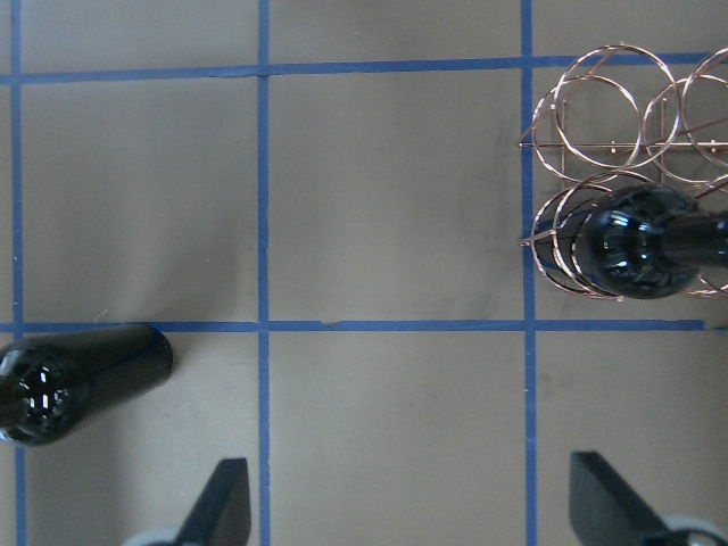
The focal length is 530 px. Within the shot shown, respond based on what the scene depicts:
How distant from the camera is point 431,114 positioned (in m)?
0.484

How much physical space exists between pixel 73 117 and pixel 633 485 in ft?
2.050

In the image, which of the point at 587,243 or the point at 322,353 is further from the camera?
the point at 322,353

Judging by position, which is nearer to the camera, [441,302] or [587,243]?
[587,243]

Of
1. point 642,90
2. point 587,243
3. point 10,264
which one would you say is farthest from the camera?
point 10,264

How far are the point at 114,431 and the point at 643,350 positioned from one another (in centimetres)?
49.9

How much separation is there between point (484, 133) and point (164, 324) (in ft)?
1.144

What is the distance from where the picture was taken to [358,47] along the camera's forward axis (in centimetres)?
48.7

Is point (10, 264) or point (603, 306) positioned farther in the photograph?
point (10, 264)

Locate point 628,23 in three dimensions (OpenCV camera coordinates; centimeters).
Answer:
(23.4, -22.3, 47.4)

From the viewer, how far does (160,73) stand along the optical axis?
1.636ft

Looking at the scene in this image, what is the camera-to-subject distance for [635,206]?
310mm

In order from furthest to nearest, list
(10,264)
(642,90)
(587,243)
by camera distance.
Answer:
(10,264) → (642,90) → (587,243)

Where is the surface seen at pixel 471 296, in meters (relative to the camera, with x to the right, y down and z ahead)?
(0.092, 0.025, 0.482)

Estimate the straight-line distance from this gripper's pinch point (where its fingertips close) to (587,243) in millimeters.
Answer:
223

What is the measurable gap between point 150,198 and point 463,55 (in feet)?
1.056

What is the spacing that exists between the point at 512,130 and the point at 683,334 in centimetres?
24.0

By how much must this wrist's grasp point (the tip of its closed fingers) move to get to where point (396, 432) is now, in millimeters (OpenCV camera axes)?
(13, 91, 326)

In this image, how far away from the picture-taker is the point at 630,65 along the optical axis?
0.474 metres

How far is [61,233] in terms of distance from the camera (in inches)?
19.89

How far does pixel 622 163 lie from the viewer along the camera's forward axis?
47.5 cm

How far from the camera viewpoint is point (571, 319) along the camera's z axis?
476 mm

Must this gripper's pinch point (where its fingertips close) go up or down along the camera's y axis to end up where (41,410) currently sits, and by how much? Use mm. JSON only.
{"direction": "down", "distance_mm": 30}

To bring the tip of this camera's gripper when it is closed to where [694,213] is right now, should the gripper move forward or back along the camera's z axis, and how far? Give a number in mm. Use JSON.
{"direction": "forward", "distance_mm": 103}

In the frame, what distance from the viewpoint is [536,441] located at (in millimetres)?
478

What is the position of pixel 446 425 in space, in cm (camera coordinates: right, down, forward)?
(7.0, 14.4, 48.3)

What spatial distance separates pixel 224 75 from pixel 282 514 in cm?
41.6
